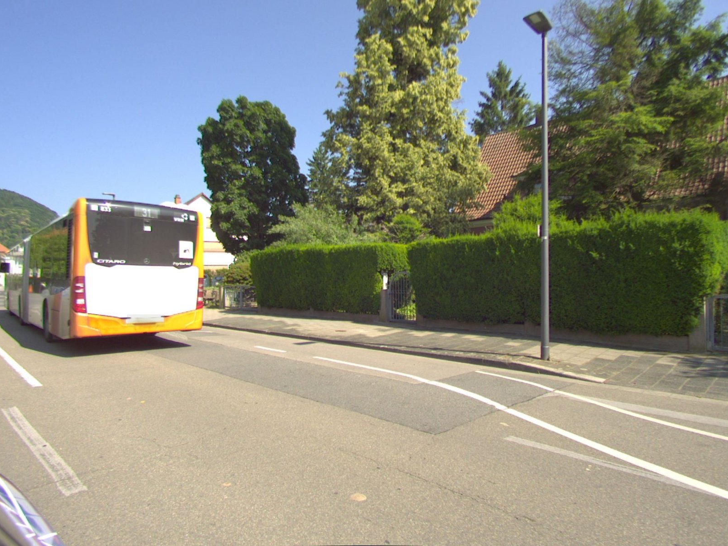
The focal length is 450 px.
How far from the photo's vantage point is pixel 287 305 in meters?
16.9

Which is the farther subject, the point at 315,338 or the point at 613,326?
the point at 315,338

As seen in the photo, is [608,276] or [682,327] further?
[608,276]

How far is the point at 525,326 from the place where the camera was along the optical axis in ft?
34.9

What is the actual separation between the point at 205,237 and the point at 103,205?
1967mm

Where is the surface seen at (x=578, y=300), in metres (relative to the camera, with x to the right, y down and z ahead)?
(4.53, 0.55, 9.53)

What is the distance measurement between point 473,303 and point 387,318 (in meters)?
3.23

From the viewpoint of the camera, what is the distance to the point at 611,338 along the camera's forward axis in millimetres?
9341

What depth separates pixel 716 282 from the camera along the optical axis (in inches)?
315

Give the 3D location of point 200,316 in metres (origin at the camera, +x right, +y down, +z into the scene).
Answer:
(-3.44, 0.90, 9.61)

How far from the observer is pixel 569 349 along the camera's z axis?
8485 millimetres

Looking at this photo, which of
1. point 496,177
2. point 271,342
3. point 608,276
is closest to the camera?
point 608,276

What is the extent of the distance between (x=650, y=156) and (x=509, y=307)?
9697 mm

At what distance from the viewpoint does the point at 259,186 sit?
28.2m

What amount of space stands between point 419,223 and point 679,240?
31.2 feet

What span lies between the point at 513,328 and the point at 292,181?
78.0ft

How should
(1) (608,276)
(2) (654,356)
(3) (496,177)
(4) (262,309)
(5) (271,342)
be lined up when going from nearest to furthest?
1. (2) (654,356)
2. (1) (608,276)
3. (5) (271,342)
4. (4) (262,309)
5. (3) (496,177)

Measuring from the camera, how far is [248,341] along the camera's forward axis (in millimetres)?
11287

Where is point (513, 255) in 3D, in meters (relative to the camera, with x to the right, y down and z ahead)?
(3.48, -0.40, 10.48)

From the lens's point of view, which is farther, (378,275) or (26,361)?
(378,275)

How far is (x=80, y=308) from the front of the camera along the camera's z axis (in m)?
8.19

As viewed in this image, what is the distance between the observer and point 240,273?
2101 centimetres

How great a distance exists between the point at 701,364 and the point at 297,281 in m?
12.1
